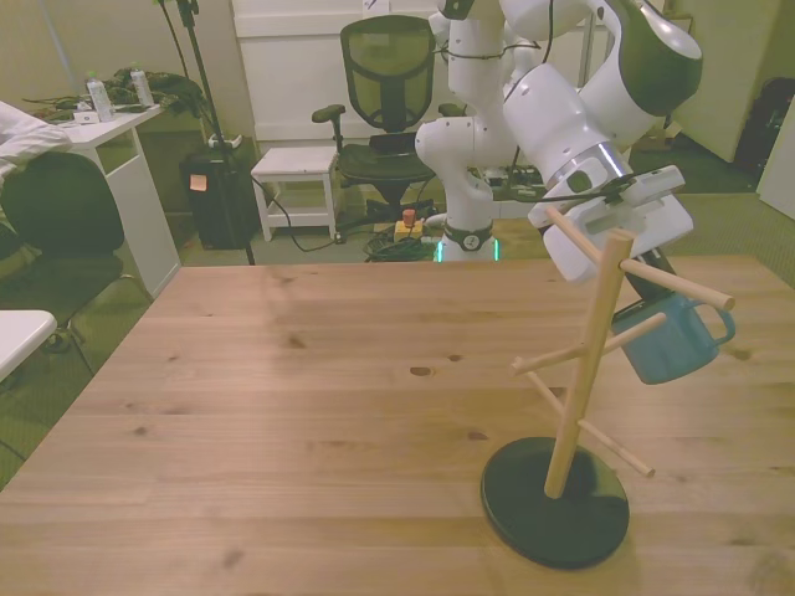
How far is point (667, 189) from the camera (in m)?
0.588
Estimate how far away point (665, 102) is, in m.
0.539
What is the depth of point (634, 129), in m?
0.578
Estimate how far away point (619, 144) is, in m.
0.602
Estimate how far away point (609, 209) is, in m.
0.542
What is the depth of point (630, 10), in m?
0.552
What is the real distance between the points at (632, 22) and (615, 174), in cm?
17.2
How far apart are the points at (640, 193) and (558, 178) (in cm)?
10.1
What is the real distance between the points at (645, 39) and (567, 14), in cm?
17.5
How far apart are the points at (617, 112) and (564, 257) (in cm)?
19.8
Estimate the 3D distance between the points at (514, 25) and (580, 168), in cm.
32.4
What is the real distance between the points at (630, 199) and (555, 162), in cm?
9.5
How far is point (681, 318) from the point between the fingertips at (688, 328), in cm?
1.8
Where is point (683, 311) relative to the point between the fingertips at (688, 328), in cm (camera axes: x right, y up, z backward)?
-1.0, 1.9, 0.7
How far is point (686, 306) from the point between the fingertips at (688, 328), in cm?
2.5
